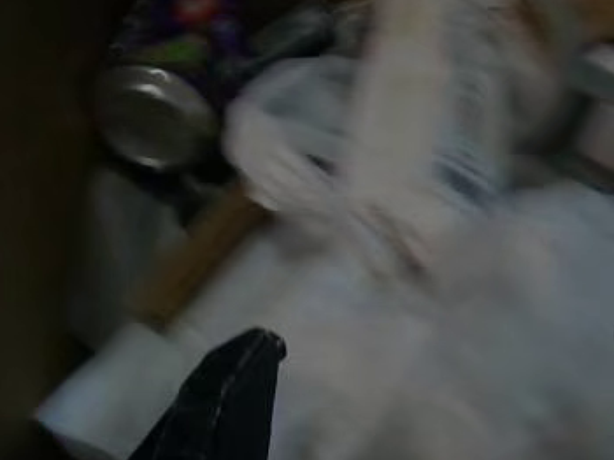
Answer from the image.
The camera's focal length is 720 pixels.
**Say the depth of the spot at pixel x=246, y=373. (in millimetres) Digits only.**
95

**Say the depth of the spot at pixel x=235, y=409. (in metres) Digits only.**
0.090

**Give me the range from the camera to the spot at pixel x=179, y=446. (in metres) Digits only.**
0.081

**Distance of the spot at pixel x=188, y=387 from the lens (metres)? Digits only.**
0.094

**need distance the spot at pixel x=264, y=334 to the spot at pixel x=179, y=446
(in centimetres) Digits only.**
2.6

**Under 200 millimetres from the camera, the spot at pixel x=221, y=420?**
yes

